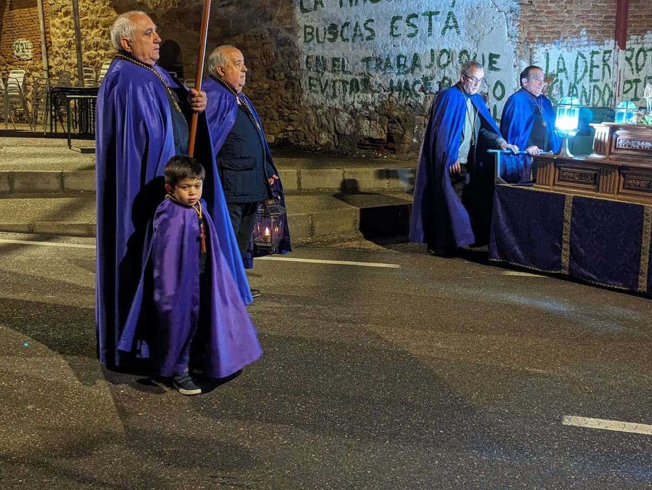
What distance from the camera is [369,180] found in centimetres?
1037

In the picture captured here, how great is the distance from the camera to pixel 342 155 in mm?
12338

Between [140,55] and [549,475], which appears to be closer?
[549,475]

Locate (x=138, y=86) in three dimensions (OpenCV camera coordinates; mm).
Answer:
(-993, -836, 4086)

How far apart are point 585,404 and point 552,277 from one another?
2.88 meters

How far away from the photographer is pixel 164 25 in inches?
592

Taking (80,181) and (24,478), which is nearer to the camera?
(24,478)

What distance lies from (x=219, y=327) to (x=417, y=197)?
4.20 meters

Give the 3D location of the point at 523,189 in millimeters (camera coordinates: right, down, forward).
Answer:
(1812, -512, 7174)

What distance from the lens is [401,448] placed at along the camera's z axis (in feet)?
12.0

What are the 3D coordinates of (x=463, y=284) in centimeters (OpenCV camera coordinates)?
(117, 33, 665)

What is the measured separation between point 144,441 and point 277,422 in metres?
0.66

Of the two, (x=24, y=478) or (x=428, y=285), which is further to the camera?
(x=428, y=285)

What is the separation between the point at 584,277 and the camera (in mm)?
6662

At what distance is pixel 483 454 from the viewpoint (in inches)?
142

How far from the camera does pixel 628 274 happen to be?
636cm

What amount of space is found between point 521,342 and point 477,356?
1.44 ft

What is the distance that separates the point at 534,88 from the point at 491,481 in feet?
17.9

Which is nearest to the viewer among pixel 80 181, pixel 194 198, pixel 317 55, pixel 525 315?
pixel 194 198

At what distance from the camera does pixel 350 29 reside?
39.8ft

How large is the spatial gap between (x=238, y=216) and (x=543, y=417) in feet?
8.54

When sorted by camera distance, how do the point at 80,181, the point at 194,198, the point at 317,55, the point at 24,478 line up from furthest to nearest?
the point at 317,55 → the point at 80,181 → the point at 194,198 → the point at 24,478

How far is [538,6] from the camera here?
10378mm
